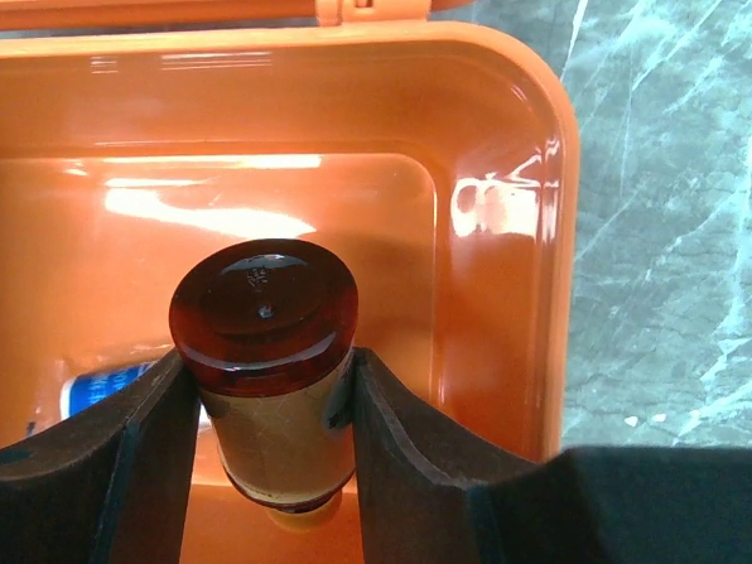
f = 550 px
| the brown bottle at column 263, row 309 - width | 34 millimeters |
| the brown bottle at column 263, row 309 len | 74 millimeters |
